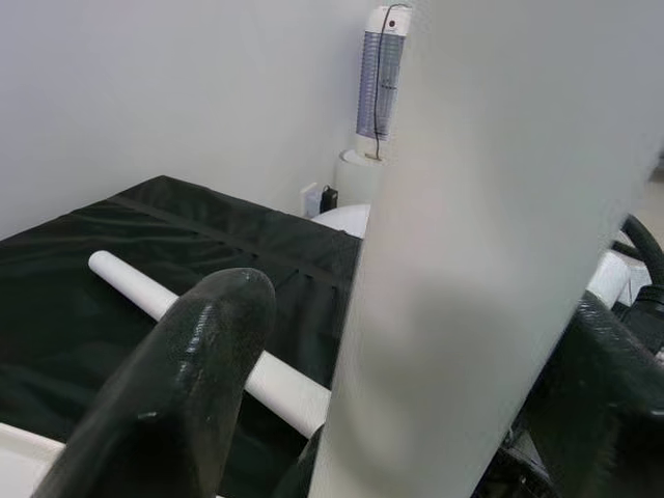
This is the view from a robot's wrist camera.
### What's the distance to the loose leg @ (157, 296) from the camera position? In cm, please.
about 37.9 centimeters

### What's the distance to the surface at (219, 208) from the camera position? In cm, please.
about 58.5 centimeters

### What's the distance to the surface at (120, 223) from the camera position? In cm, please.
about 53.8 centimeters

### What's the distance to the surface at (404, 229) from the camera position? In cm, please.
about 6.2 centimeters

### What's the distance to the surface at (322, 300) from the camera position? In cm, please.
about 42.0 centimeters

